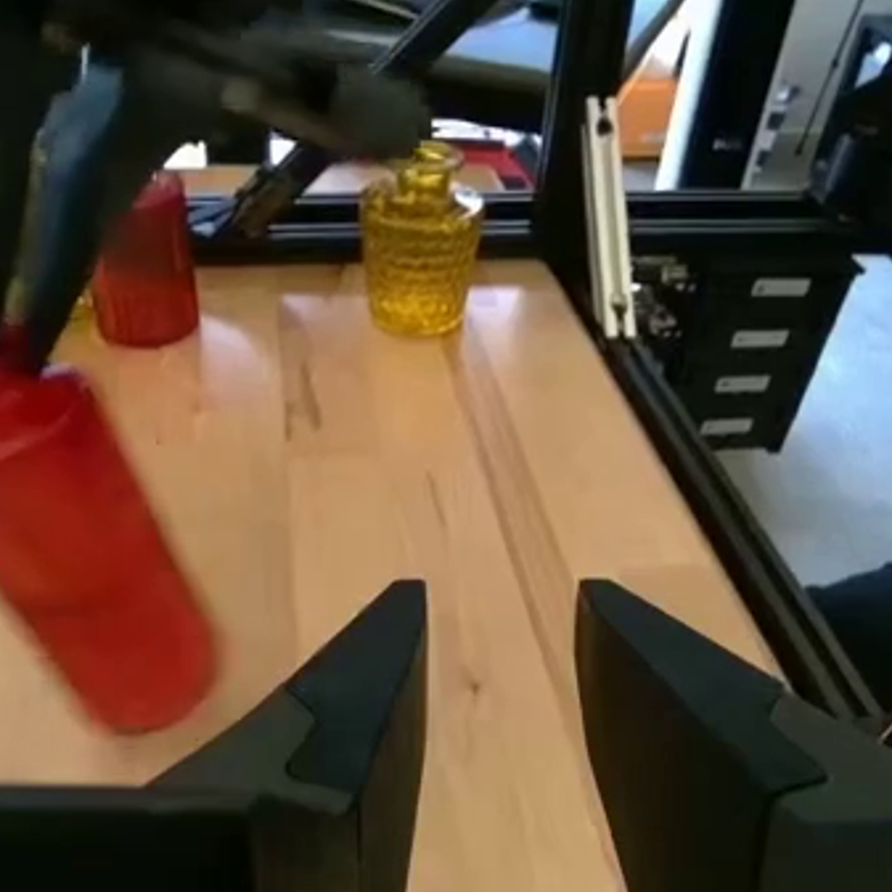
What's the approach distance from the fingertips to the red vase at (141, 255)? No need to be exact.
15 inches.
Say how far the tool tip is from the yellow vase at (416, 242). No need to be exact.
16 inches.
By how much, and which way, is the red vase at (141, 255) off to the side of the gripper? No need to be exact.
Left by 6 inches.
